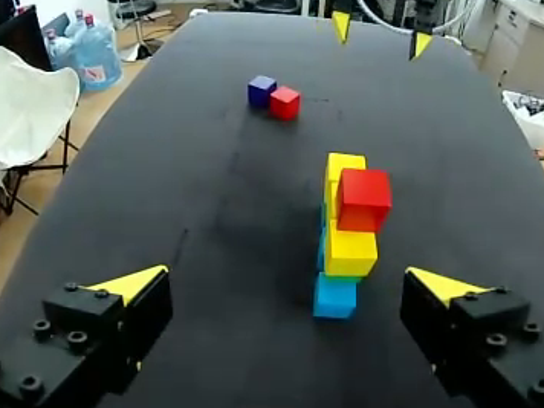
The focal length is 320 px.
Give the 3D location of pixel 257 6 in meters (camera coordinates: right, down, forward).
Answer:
(-0.122, -1.455, 2.070)

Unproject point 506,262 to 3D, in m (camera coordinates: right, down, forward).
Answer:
(0.258, 0.076, 0.287)

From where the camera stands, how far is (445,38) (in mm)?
657

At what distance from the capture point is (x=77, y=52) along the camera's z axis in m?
1.561

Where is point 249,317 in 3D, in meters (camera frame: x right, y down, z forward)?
(-0.019, 0.098, 0.265)

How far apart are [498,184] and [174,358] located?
16.92 inches

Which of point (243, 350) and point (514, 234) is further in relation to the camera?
point (514, 234)

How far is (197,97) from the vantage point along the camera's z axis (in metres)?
0.458

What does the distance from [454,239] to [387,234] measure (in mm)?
80

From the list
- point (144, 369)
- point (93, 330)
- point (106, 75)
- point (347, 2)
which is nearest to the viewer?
point (93, 330)

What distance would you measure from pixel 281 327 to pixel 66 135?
140.2 centimetres

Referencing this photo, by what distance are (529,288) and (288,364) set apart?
0.270 metres

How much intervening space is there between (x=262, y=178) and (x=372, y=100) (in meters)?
0.235

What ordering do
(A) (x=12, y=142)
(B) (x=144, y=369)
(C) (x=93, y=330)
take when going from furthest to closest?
(A) (x=12, y=142) > (B) (x=144, y=369) > (C) (x=93, y=330)

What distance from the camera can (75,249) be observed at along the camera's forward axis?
11.52 inches

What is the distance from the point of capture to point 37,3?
1.453 meters

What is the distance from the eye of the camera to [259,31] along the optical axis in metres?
0.620

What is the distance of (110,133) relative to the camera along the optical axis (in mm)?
404

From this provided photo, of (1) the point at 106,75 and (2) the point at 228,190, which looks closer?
(2) the point at 228,190

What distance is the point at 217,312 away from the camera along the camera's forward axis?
266mm

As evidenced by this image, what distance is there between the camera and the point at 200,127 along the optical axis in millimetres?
414

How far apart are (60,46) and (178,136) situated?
177.9cm

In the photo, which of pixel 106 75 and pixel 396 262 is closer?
pixel 396 262
